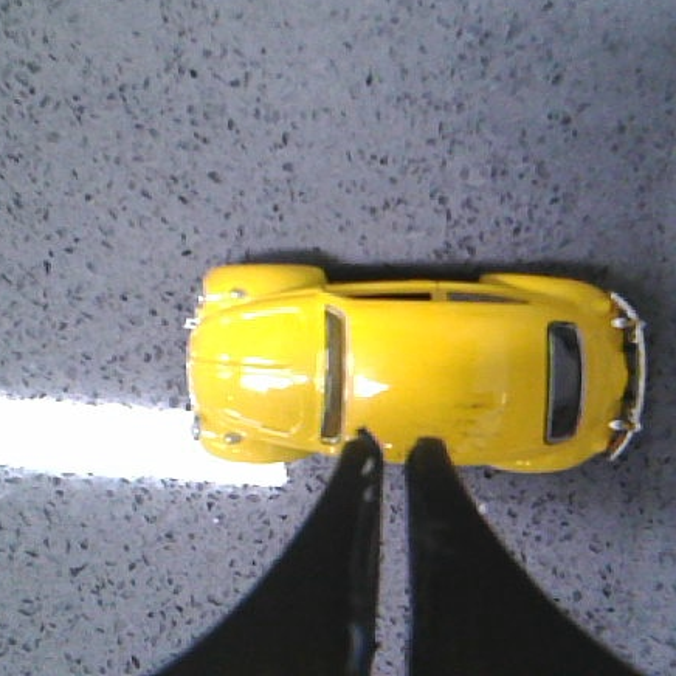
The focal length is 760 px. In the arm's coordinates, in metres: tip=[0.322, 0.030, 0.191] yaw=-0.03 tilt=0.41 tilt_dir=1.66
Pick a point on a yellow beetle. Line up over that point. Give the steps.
Yellow beetle: at (411, 380)
Where the gripper would land: (402, 424)
Gap right in the image ≈ 0.004 m
Gap up in the image ≈ 0.014 m
Image right, in the arm's axes = (cos(yaw), sin(yaw)) = (cos(-0.03), sin(-0.03)) = (1.000, -0.030)
Image up, in the arm's axes = (-sin(yaw), cos(yaw)) = (0.030, 1.000)
Move = gap right × image right + gap up × image up = 0.004 × (1.000, -0.030) + 0.014 × (0.030, 1.000) = (0.004, 0.014) m
New position = tip + move = (0.322, 0.030) + (0.004, 0.014) = (0.326, 0.044) m
Distance to move = √(0.004² + 0.014²) = 0.015 m
Lined up before moving (within 0.02 m)? 0.015 < 0.02, so yes
